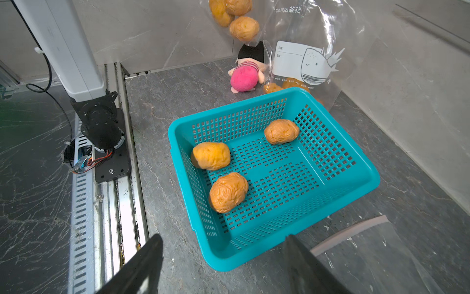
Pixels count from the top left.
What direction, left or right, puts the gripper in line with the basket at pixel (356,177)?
right
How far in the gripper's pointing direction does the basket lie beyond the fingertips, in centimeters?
21.0
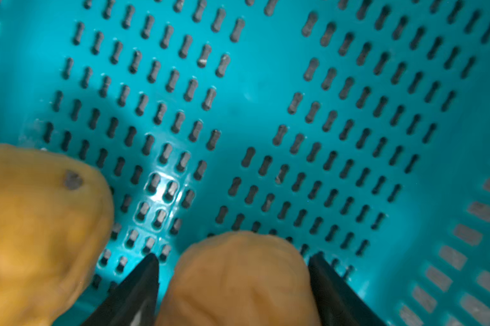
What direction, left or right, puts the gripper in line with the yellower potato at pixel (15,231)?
left
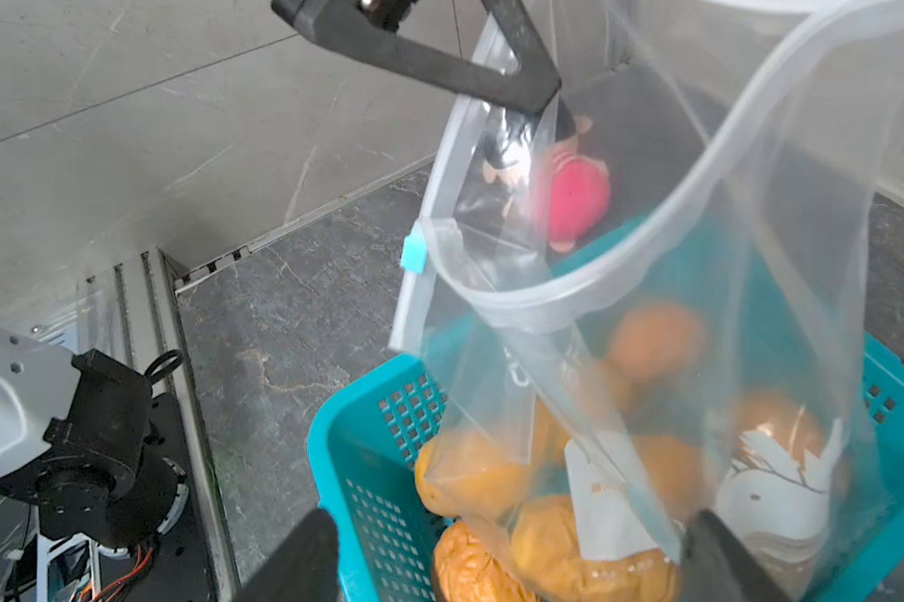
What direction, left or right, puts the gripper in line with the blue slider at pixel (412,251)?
left
